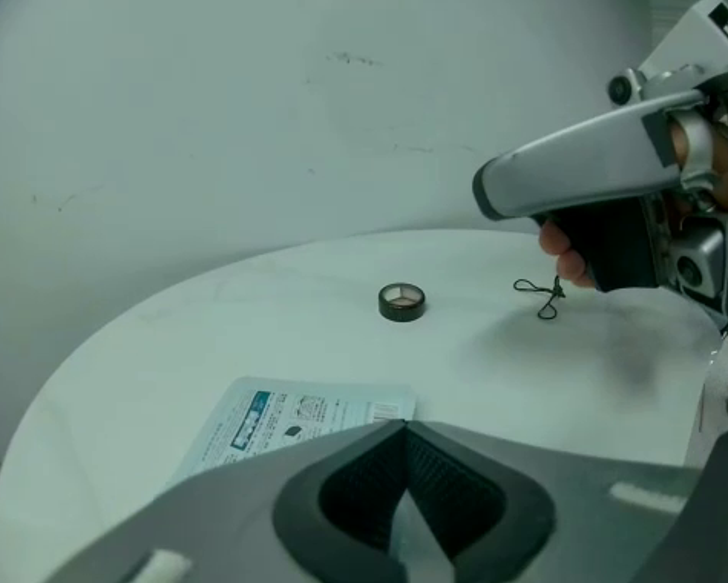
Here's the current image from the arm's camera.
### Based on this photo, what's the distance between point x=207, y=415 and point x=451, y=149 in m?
0.561

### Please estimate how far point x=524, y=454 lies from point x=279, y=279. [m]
0.316

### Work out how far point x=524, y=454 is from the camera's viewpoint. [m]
0.055

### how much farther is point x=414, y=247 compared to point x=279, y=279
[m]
0.078

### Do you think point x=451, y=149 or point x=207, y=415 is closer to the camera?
point x=207, y=415

